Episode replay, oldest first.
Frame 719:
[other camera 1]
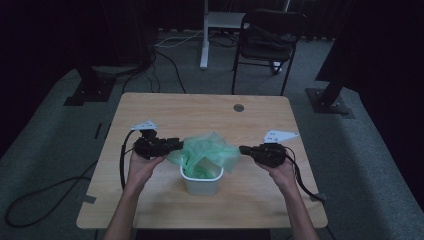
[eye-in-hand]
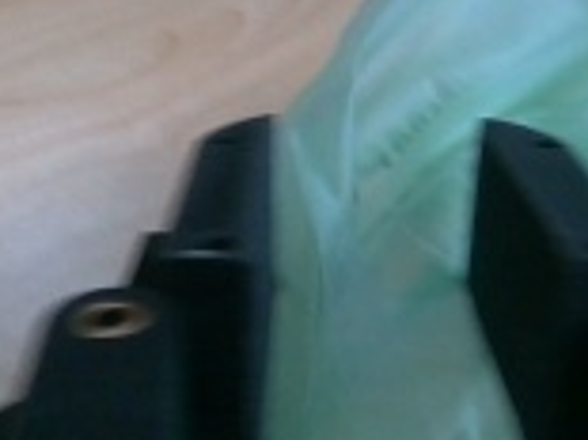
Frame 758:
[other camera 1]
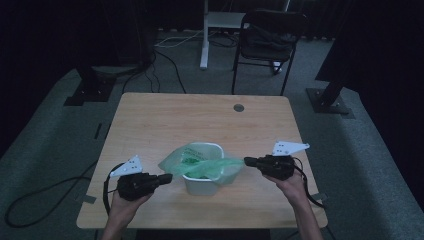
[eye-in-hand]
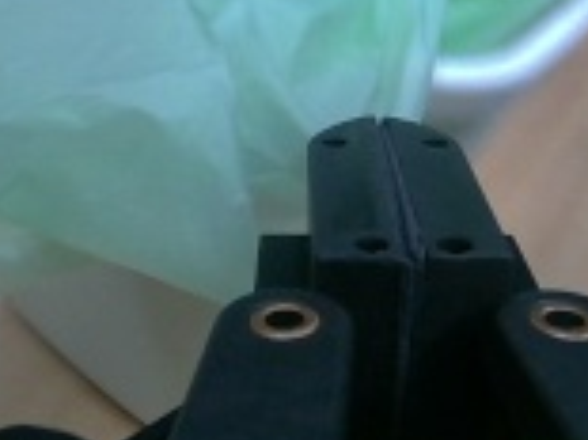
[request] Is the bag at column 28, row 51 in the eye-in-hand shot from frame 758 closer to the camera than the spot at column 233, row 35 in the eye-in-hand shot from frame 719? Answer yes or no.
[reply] Yes.
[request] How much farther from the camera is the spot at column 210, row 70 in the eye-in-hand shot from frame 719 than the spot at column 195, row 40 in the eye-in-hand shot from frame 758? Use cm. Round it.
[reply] 24 cm.
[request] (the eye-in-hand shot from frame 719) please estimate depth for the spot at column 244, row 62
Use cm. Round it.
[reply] 36 cm.
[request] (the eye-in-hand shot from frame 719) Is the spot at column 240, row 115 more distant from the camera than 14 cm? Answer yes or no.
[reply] Yes.
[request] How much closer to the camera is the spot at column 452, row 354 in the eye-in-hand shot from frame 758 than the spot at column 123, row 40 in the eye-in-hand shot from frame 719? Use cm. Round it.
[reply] 26 cm.
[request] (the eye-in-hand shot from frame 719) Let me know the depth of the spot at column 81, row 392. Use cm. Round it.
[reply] 6 cm.
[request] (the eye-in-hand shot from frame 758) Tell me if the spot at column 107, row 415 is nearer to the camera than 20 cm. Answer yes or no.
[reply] No.
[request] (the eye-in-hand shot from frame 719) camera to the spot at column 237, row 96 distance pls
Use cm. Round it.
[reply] 35 cm.
